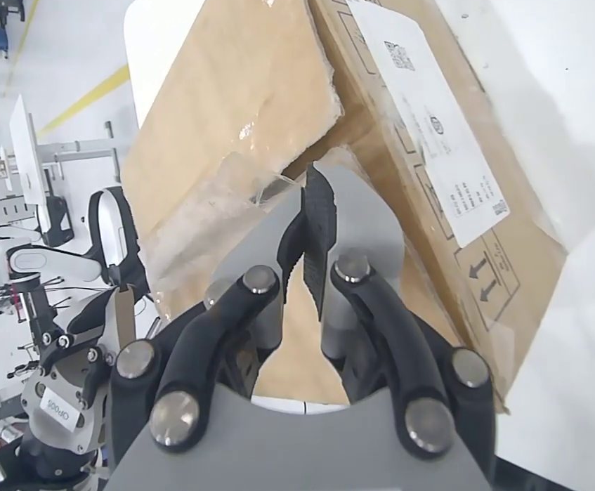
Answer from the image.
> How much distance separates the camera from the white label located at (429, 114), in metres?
0.157 metres
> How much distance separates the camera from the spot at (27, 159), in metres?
1.798 metres
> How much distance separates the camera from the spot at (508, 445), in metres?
0.306 metres
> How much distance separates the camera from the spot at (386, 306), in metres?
0.076 metres
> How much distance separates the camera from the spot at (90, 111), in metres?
2.746 metres
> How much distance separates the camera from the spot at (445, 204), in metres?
0.143 metres
